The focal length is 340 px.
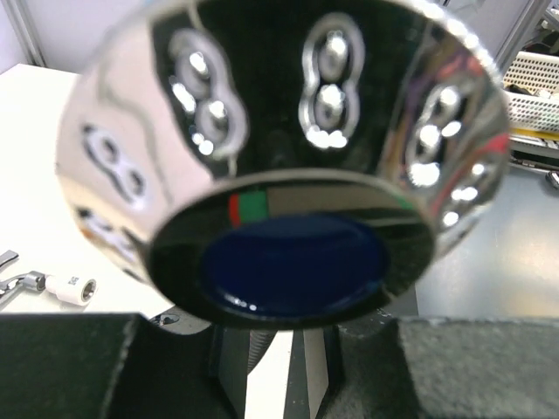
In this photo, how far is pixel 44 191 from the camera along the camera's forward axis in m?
0.54

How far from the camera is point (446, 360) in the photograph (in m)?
0.03

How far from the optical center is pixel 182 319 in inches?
3.03

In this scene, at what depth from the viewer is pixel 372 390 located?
0.05m

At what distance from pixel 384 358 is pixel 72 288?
448 millimetres

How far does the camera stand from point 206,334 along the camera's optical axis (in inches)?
2.37

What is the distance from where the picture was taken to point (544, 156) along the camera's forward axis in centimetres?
74.6

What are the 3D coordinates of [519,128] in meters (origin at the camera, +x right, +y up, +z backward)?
(0.587, 0.212, -0.836)

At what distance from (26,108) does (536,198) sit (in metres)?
1.03

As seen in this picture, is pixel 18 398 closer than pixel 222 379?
Yes

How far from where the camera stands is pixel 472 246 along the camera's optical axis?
57.1 centimetres

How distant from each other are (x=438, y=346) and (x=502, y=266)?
2.052 feet

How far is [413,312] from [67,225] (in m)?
0.51

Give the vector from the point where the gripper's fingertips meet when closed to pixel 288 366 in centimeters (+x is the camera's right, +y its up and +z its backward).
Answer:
(1.0, -16.3, -25.7)

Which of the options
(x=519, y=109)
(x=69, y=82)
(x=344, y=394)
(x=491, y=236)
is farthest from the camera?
(x=519, y=109)

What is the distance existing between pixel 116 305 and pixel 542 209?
760mm

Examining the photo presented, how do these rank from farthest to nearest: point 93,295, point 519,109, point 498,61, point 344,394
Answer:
point 519,109
point 498,61
point 93,295
point 344,394

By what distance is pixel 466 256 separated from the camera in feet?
1.82

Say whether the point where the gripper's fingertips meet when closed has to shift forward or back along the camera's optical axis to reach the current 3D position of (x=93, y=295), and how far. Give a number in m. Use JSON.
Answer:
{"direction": "forward", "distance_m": 0.277}

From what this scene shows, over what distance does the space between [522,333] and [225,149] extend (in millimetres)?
38

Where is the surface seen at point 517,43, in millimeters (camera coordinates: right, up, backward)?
(438, 318, -628)

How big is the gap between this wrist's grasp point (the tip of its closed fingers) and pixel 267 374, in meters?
0.30

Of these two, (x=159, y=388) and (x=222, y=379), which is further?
(x=222, y=379)

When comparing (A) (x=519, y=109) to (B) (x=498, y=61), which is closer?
(B) (x=498, y=61)

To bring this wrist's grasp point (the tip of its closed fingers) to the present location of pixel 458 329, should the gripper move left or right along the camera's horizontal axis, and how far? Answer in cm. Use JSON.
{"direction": "right", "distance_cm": 1.9}

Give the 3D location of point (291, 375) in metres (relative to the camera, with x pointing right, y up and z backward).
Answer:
(0.012, -0.189, -0.400)

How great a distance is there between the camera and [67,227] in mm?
496
